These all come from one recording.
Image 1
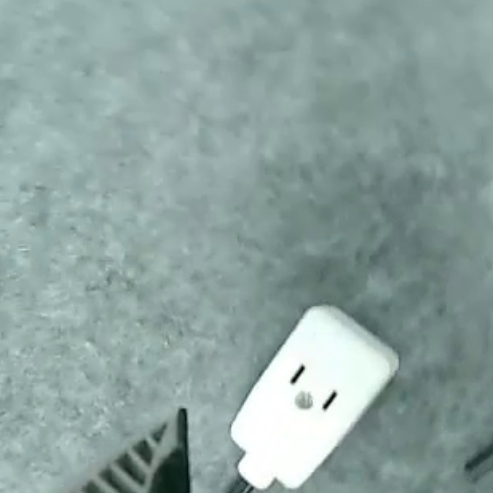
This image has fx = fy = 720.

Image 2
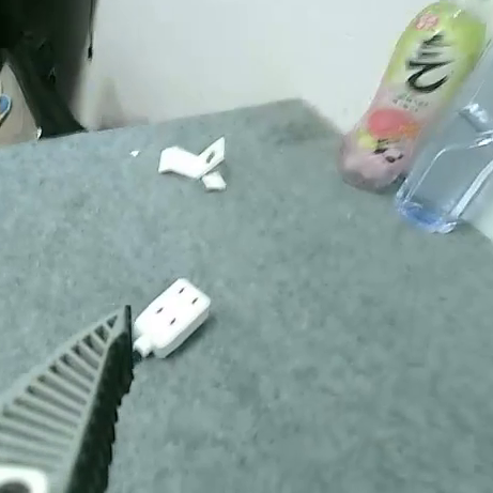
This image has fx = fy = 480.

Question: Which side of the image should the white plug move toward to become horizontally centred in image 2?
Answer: Right

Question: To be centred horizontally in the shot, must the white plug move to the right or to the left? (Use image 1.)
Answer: Left

